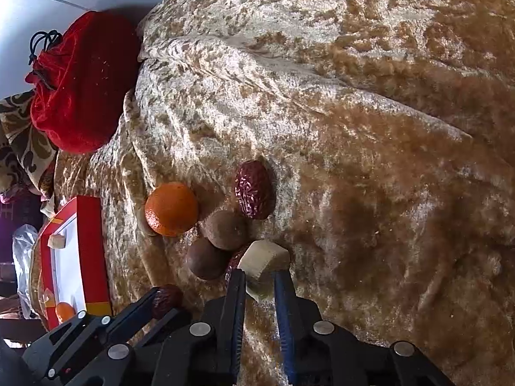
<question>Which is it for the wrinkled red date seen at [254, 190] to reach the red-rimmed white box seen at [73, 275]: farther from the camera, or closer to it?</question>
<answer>farther</answer>
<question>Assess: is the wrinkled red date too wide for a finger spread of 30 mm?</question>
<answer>no</answer>
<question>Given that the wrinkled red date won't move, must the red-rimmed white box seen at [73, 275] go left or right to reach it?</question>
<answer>right</answer>
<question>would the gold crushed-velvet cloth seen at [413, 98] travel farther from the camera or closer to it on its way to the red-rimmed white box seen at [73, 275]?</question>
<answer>farther</answer>
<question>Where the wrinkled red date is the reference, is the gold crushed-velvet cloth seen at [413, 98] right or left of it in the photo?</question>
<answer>right</answer>
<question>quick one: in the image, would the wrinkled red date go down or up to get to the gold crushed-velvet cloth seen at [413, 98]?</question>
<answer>up</answer>
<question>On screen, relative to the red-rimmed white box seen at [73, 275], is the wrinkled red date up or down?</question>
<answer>up</answer>
